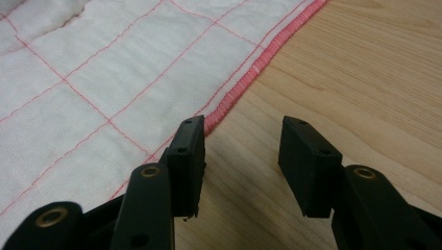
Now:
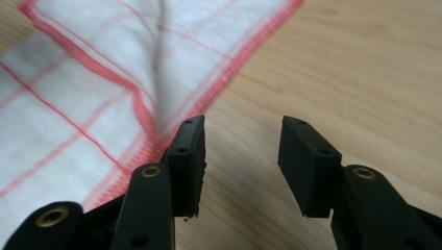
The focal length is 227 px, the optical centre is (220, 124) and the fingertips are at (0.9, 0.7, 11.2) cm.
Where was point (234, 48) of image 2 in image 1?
[266, 37]
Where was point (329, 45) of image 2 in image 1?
[372, 41]
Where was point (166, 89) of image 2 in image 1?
[195, 77]
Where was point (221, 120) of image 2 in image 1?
[254, 115]
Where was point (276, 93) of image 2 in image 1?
[315, 91]
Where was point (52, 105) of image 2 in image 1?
[86, 98]
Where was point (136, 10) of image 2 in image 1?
out of view
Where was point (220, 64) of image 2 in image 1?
[252, 54]
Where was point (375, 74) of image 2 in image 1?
[424, 75]
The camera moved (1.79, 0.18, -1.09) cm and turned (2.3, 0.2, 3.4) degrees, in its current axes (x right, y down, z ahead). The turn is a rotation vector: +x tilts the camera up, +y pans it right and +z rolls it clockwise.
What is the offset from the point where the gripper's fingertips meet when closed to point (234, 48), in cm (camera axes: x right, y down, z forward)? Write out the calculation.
Same point in image 1: (266, 37)
Lens distortion: small
With the camera's turn undone = (266, 37) rotated by (-2.3, -0.2, -3.4) degrees = (260, 45)
Disparity in x = 260 − 234 = 26 px
Pixels from centre = 260 − 220 = 40 px
Depth = (focal length × move right − pixels from centre × move ahead) ÷ disparity = (227 × 1.79 − 40 × (-1.09)) ÷ 26 = (406.33 − (-43.6)) ÷ 26 = 449.93 ÷ 26 = 17.3 cm
Right of the camera = (x − centre x) × depth ÷ focal length = (234 − 220) × 17.3 ÷ 227 = 1.1 cm
Down from the camera = (y − centre y) × depth ÷ focal length = (48 − 124) × 17.3 ÷ 227 = -5.8 cm
Offset = (right, down, depth) − fingertips = (1.1, -5.8, 17.3) − (0.9, 0.7, 11.2) = (0.2, -6.5, 6.1) cm
Would closing now pinch that exact spot? no
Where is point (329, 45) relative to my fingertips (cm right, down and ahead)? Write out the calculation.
Same point in image 1: (372, 41)
Lens distortion: small
With the camera's turn undone = (372, 41) rotated by (-2.3, -0.2, -3.4) degrees = (364, 43)
Disparity in x = 364 − 329 = 35 px
Pixels from centre = 364 − 220 = 144 px
Depth = (focal length × move right − pixels from centre × move ahead) ÷ disparity = (227 × 1.79 − 144 × (-1.09)) ÷ 35 = (406.33 − (-156.96)) ÷ 35 = 563.29 ÷ 35 = 16.1 cm
Right of the camera = (x − centre x) × depth ÷ focal length = (329 − 220) × 16.1 ÷ 227 = 7.7 cm
Down from the camera = (y − centre y) × depth ÷ focal length = (45 − 124) × 16.1 ÷ 227 = -5.6 cm
Offset = (right, down, depth) − fingertips = (7.7, -5.6, 16.1) − (0.9, 0.7, 11.2) = (6.8, -6.3, 4.9) cm
Would closing now pinch that exact spot? no
